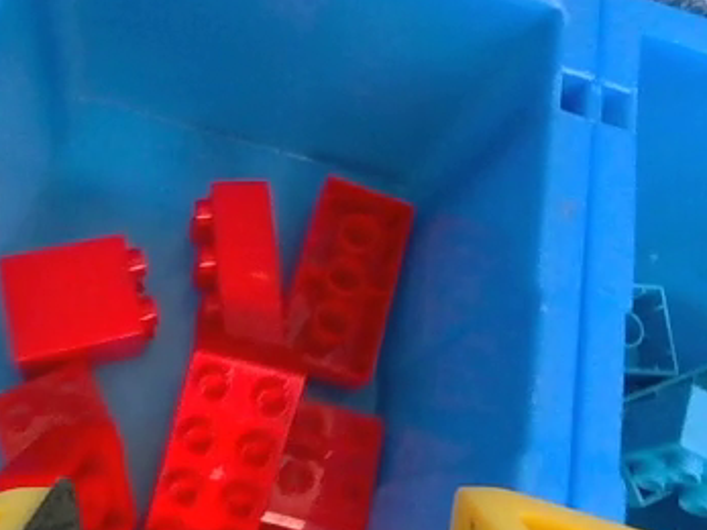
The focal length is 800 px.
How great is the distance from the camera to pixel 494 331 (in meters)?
0.197

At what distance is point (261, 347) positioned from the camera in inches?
9.07

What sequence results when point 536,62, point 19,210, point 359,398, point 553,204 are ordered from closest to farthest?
point 553,204 → point 536,62 → point 19,210 → point 359,398

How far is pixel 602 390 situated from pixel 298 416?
0.099m

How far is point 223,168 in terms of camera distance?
0.286m

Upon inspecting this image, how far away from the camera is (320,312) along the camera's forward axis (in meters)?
0.257

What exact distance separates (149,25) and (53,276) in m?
0.081

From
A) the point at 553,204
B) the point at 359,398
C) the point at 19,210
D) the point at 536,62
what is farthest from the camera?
the point at 359,398

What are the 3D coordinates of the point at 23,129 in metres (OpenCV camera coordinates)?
(-0.095, -0.039, 0.218)

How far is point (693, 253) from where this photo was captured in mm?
307

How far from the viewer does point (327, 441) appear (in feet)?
0.806

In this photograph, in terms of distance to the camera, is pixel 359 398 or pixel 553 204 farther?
pixel 359 398

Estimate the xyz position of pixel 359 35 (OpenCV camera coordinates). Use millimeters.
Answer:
(1, -65, 228)

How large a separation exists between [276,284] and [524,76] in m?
0.093

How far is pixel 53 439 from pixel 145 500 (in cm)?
4.0

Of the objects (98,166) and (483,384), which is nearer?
(483,384)

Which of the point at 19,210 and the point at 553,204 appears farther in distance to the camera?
the point at 19,210

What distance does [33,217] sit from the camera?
0.839ft

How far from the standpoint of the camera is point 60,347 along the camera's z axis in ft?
0.720

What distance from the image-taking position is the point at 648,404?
263 millimetres

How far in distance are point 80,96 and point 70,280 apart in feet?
0.251

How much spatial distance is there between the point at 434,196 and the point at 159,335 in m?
0.101

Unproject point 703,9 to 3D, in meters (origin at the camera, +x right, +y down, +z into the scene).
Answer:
(0.104, -0.077, 0.251)
